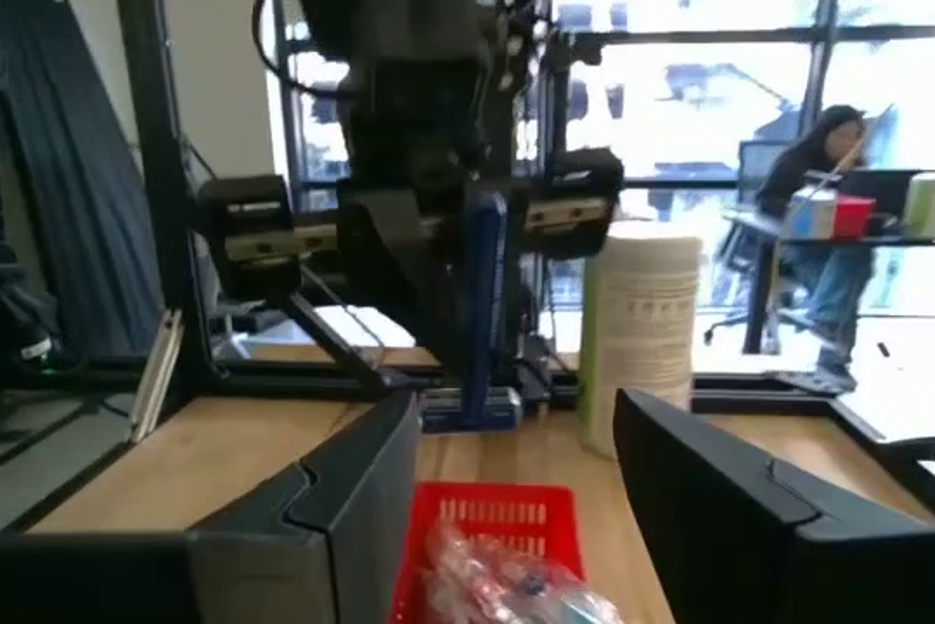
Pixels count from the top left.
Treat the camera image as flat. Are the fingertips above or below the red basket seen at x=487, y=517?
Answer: above
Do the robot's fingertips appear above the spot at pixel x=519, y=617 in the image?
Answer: yes
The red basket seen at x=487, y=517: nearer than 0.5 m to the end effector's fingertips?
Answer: yes
